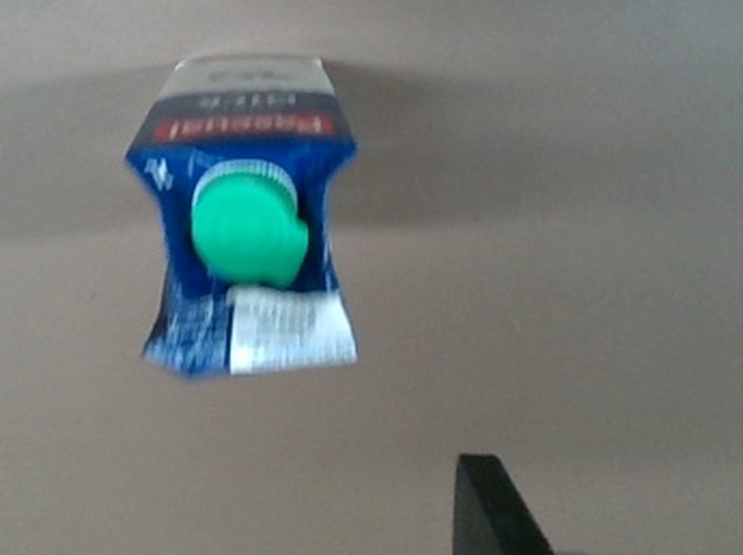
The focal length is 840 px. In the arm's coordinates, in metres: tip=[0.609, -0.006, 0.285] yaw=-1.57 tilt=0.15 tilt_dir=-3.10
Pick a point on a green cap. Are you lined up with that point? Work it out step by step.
Green cap: pixel (248, 231)
Spot straight below the gripper: (225, 323)
Offset right in the picture: about 0.008 m
Offset up in the picture: about 0.031 m
Picture right, in the arm's axes = (cos(yaw), sin(yaw)) = (cos(-1.57), sin(-1.57)) = (0.001, -1.000)
Picture up, in the arm's axes = (-sin(yaw), cos(yaw)) = (1.000, 0.001)
Move = offset right * picture right + offset up * picture up = 0.008 * (0.001, -1.000) + 0.031 * (1.000, 0.001) = (0.031, -0.008) m
New position = tip + move = (0.609, -0.006) + (0.031, -0.008) = (0.640, -0.014) m
Length of the move = sqrt(0.031^2 + (-0.008)^2) = 0.032 m
Lined up (within 0.02 m)? 0.032 >= 0.02, so no
